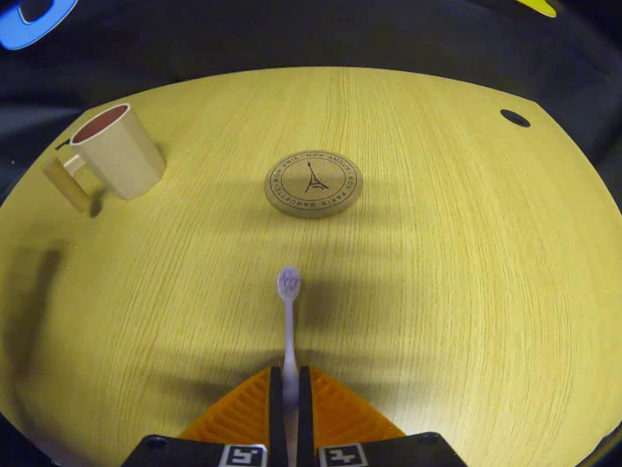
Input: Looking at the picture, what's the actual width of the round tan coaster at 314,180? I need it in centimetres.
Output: 8.8
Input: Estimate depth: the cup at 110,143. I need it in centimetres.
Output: 21.2
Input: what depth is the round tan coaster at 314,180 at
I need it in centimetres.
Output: 24.8
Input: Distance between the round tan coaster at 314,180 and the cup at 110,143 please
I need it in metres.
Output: 0.203
